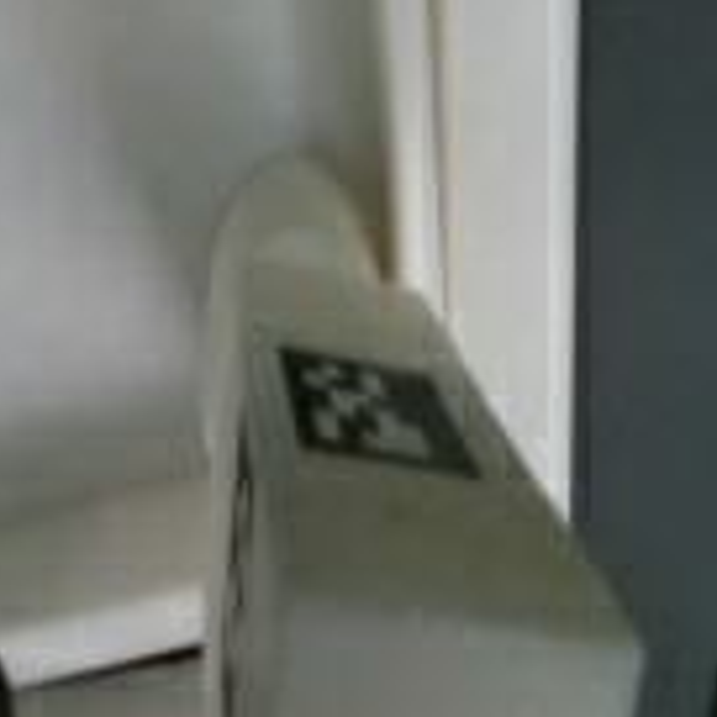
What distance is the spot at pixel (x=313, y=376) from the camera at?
Roughly 107 mm from the viewpoint.
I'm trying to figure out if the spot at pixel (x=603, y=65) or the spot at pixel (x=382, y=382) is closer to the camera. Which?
Should be the spot at pixel (x=382, y=382).
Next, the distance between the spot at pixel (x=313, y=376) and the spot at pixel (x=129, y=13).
Straight line: 70 mm.
